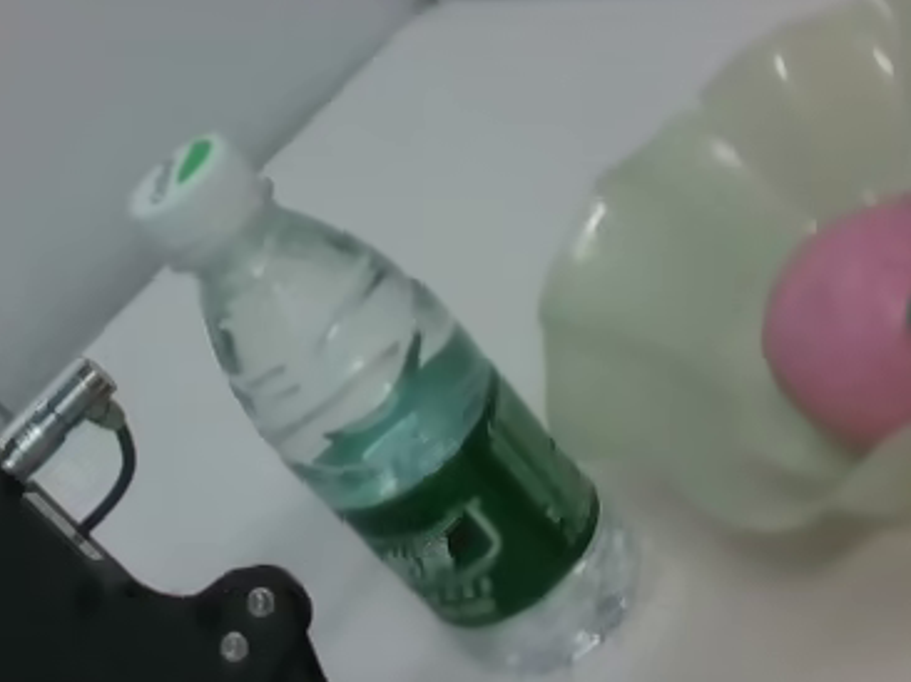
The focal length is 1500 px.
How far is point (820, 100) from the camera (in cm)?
47.7
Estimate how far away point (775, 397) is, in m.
0.44
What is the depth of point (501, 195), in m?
0.66
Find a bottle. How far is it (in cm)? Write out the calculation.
Pixel: (377, 399)
Edges: (165, 162), (598, 643)
Span in pixels = sqrt((598 - 165)**2 + (643 - 162)**2) = 647 px
Real span ~ 17.9 cm
Distance from the camera = focal length * real span / span in pixels = 1500 * 17.9 / 647 = 41.5 cm
